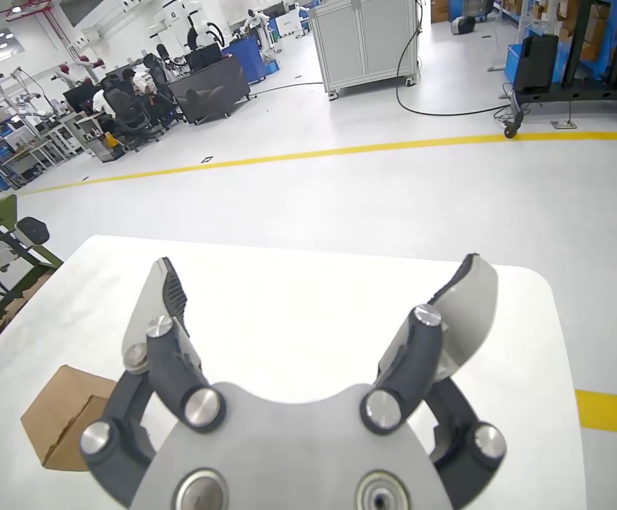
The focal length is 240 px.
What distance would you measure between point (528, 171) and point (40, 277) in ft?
7.472

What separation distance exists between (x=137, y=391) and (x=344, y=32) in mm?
2970

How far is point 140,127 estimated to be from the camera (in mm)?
2859

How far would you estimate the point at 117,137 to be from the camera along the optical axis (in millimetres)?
2875

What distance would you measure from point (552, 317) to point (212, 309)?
0.435m

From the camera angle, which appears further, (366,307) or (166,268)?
(366,307)

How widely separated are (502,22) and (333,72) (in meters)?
3.454

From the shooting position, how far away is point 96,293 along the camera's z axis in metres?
0.477

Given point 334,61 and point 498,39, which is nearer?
point 334,61

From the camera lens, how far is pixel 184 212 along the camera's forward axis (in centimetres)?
176.2

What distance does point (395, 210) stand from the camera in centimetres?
125.1

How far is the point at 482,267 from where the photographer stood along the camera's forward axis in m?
0.080

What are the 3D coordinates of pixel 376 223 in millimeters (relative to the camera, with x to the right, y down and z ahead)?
(341, -160, 1232)

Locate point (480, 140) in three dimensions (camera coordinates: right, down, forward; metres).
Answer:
(1.087, -0.719, 1.440)

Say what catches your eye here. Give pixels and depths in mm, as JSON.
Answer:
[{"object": "carton", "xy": [65, 420], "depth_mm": 226}]

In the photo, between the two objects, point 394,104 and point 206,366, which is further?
point 394,104

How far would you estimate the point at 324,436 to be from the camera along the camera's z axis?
0.054 metres

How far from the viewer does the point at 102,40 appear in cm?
432.2
